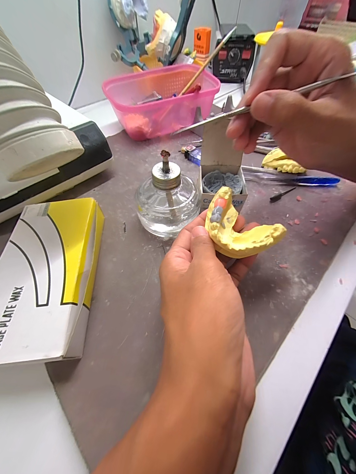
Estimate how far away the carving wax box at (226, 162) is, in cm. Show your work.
Edges: (228, 119), (237, 211)
Actual size ~ 11.3 cm
Apparent size = sqrt((237 - 228)**2 + (211 - 119)**2) = 92 px
Focal length ~ 180 px
Distance from the camera = focal length * actual size / apparent size = 180 * 11.3 / 92 = 22.1 cm
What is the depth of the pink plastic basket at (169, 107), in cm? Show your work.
Edges: (112, 108), (220, 84)
Actual size ~ 21.1 cm
Apparent size = sqrt((220 - 112)**2 + (108 - 84)**2) = 111 px
Distance from the camera = focal length * actual size / apparent size = 180 * 21.1 / 111 = 34.2 cm
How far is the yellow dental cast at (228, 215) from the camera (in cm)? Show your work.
Edges: (213, 196), (278, 242)
Actual size ~ 6.6 cm
Apparent size = sqrt((278 - 213)**2 + (242 - 196)**2) = 80 px
Distance from the camera = focal length * actual size / apparent size = 180 * 6.6 / 80 = 14.8 cm
